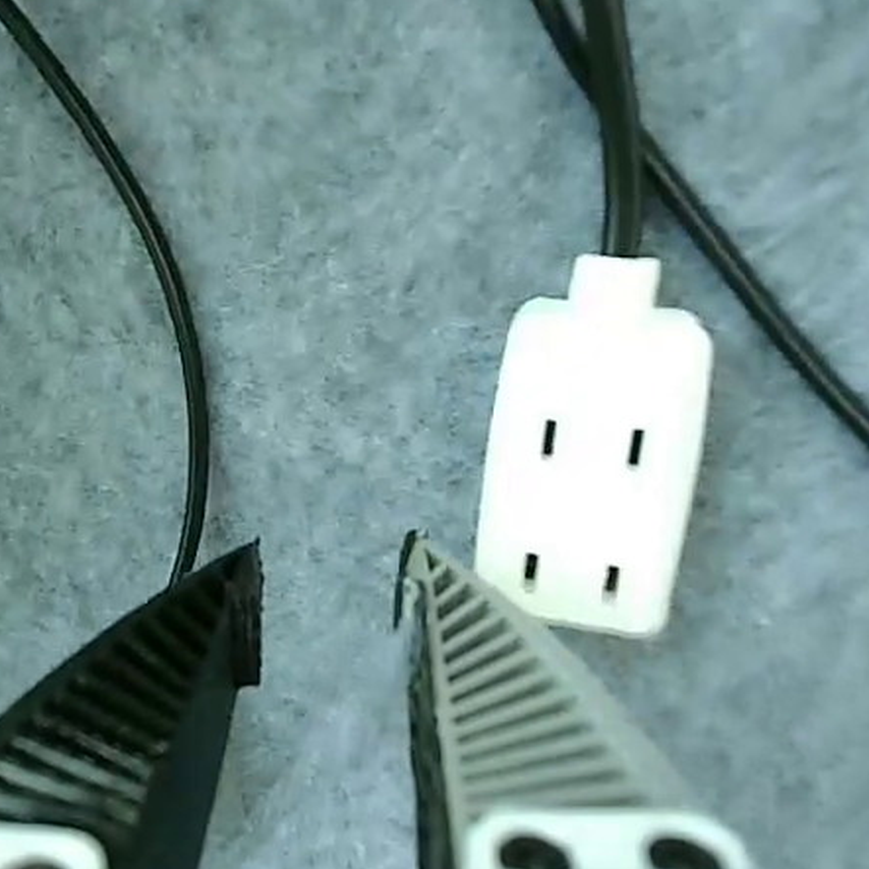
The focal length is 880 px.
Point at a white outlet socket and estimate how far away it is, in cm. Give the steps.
Position in the image: (594, 463)
Edges: (563, 623), (628, 257)
Apparent span = √((628 − 563)² + (623 − 257)²) = 372 px
True span ≈ 5.4 cm
Depth = focal length × true span ÷ apparent span = 880 × 5.4 ÷ 372 = 12.8 cm
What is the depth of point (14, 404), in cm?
17.8
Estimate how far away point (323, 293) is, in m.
0.153
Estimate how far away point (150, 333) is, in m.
0.165
